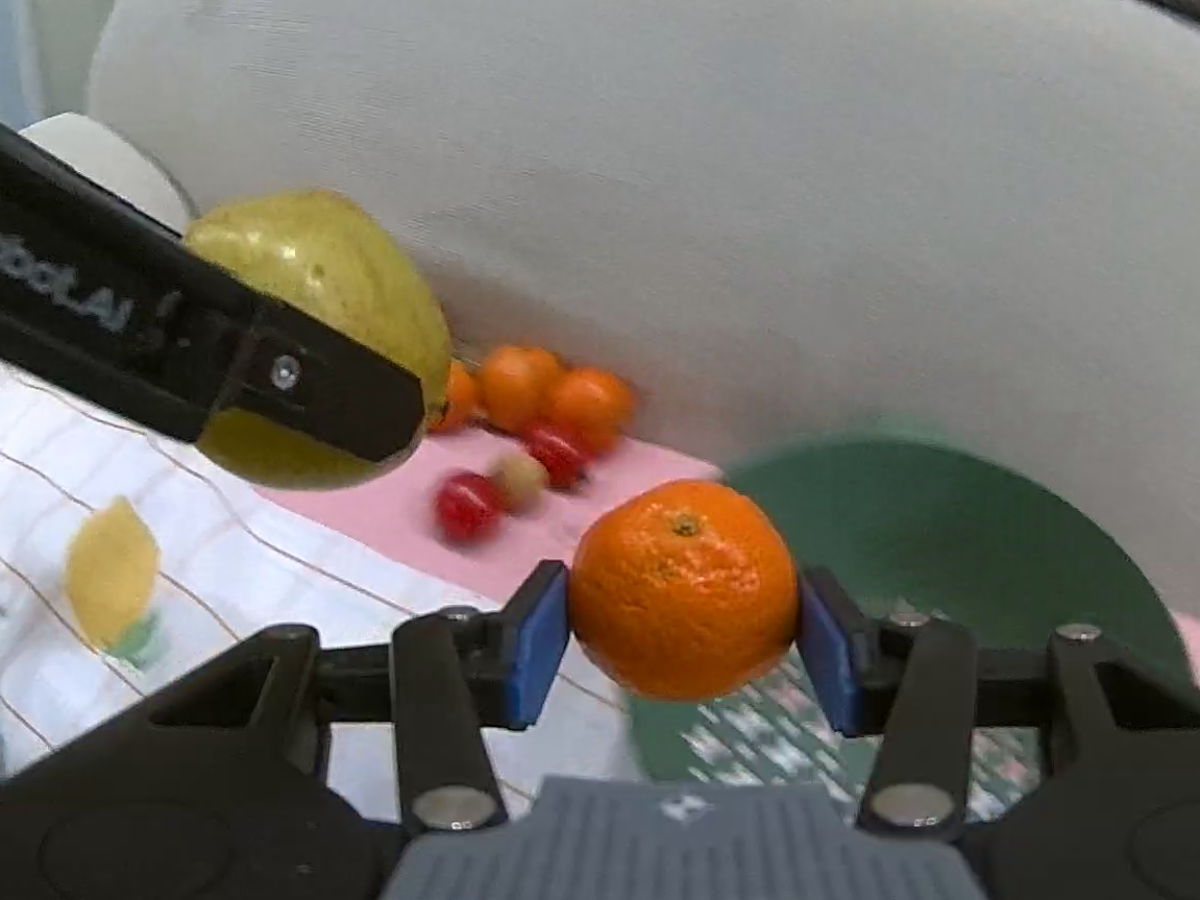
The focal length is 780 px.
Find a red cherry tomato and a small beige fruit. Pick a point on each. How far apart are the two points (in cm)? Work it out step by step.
Red cherry tomato: pixel (468, 506), depth ~ 32.6 cm
Small beige fruit: pixel (520, 478), depth ~ 34.4 cm
Offset in the image plane ~ 2.2 cm
Depth offset = 34.4 - 32.6 = 1.8 cm
Total distance = sqrt(offset in the image plane**2 + depth offset**2) = sqrt(2.2**2 + 1.8**2) = 2.8 cm
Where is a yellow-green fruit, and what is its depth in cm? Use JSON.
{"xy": [307, 247], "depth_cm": 12.4}
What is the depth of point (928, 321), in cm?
35.4
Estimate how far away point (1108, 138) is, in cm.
31.2
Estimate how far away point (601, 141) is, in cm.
38.1
